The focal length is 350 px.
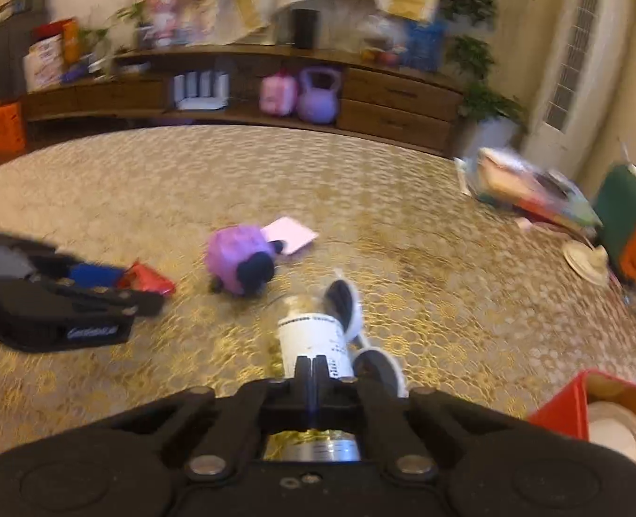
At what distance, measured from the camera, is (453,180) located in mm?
498

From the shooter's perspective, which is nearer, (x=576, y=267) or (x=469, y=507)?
(x=469, y=507)

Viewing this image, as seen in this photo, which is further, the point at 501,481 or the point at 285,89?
the point at 285,89

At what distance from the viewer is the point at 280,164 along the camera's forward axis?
17.86 inches

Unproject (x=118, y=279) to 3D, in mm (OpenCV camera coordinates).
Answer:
(-152, 14, 235)

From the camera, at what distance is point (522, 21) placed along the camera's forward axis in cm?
113.8

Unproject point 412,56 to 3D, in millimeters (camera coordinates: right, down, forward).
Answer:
(467, -1010, 1489)

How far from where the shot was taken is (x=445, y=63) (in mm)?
1470

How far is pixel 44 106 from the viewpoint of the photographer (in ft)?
4.82

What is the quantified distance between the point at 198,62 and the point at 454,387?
1803 mm

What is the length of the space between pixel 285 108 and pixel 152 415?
1.59 m

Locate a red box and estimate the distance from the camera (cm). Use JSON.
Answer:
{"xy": [569, 408], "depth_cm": 16.2}

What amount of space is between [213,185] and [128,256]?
5.68 inches

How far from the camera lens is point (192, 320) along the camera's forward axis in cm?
24.6

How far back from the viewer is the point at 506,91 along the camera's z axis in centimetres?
138.4

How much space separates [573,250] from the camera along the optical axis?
1.301 feet

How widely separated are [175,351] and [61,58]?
2384 millimetres

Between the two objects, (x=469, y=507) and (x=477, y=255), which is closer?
(x=469, y=507)
